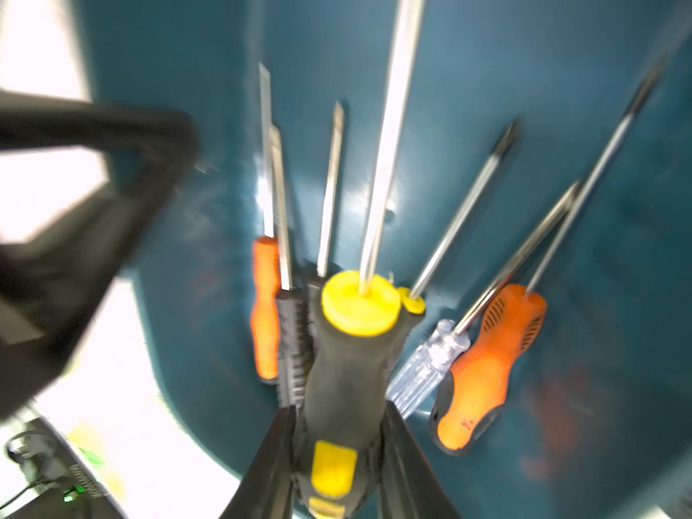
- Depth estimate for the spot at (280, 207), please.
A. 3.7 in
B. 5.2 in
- B.
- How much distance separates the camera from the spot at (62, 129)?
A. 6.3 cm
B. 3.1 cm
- A.
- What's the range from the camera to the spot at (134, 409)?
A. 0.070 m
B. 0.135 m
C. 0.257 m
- C.
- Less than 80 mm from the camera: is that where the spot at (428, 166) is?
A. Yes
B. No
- B.
